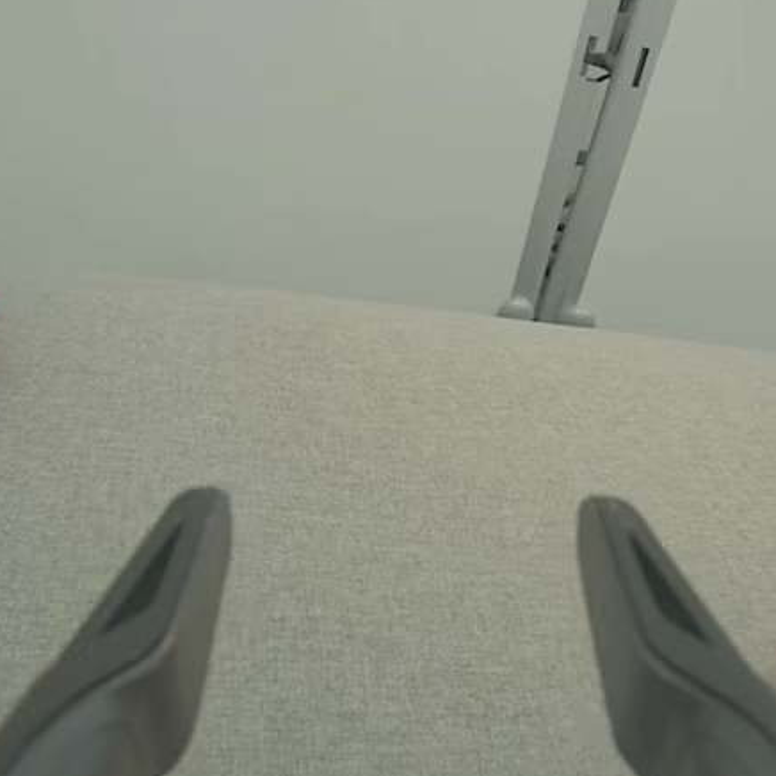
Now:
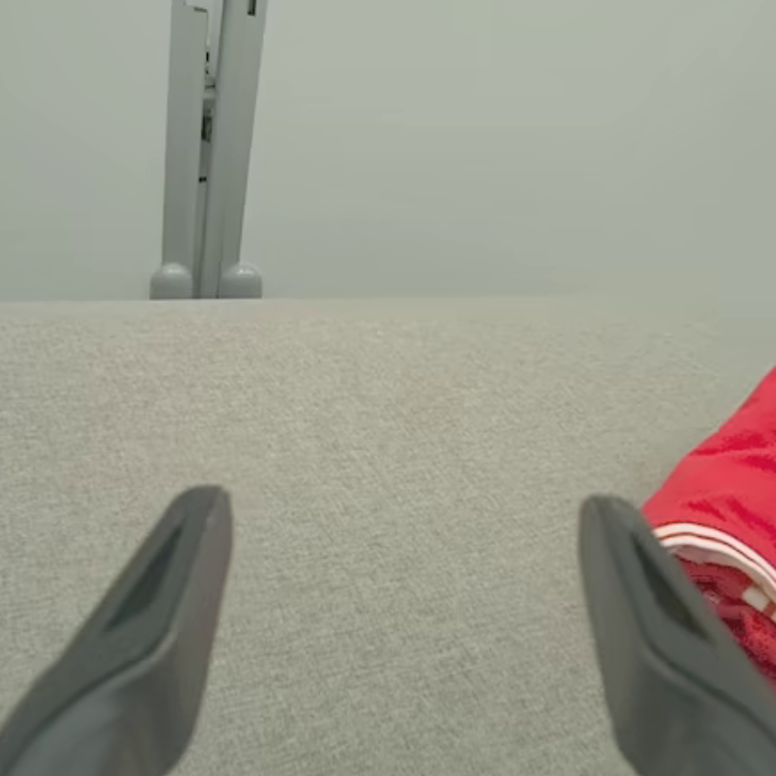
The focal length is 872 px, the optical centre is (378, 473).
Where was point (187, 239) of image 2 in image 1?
[537, 277]
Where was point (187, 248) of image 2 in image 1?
[535, 285]
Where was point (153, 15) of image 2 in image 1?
[548, 77]
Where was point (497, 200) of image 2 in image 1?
out of view
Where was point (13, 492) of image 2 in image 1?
[463, 448]
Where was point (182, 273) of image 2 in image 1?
[526, 305]
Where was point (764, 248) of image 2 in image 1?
out of view
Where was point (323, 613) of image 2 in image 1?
[701, 581]
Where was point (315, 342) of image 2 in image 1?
[682, 376]
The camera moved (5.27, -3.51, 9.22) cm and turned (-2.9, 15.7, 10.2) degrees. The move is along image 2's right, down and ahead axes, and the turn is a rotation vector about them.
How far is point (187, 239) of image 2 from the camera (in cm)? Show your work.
In image 1: (537, 277)
Lens distortion: small
Without the rotation = (537, 277) rotated by (2.9, -15.7, -10.2) degrees = (256, 228)
Parallax in x = 256 − 187 = 69 px
Pixels from centre = 256 − 378 = -122 px
Depth = (focal length × move right − pixels from centre × move ahead) / parallax = (872 × 5.27 − (-122) × 9.22) / 69 = (4595.44 − (-1124.84)) / 69 = 5720.28 / 69 = 82.9 cm
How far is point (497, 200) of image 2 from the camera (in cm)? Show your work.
In image 1: out of view, so can't triangulate
Estimated depth ≈ 95.2 cm
